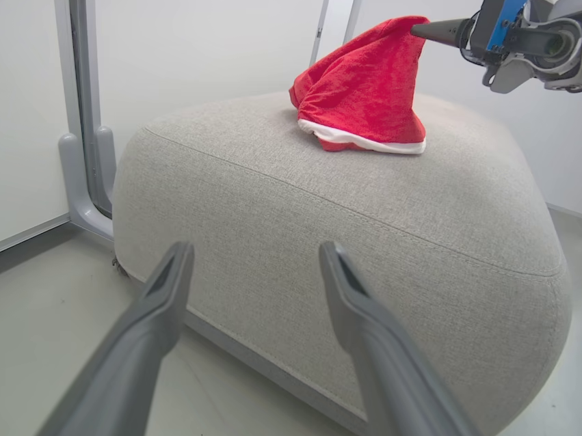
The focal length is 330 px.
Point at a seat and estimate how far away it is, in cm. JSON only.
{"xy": [377, 218], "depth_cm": 31.3}
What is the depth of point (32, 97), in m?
0.54
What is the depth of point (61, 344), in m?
0.52
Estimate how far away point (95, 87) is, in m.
0.63
